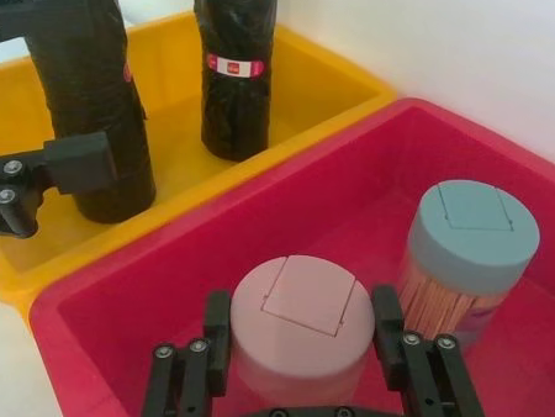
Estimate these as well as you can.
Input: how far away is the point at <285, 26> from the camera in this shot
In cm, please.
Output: about 35.1 centimeters
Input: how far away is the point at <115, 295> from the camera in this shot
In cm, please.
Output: about 19.2 centimeters
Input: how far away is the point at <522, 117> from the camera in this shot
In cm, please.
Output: about 25.7 centimeters
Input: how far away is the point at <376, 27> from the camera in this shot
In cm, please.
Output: about 29.8 centimeters
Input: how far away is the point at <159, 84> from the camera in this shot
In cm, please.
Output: about 35.9 centimeters
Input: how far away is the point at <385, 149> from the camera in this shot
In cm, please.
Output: about 28.2 centimeters
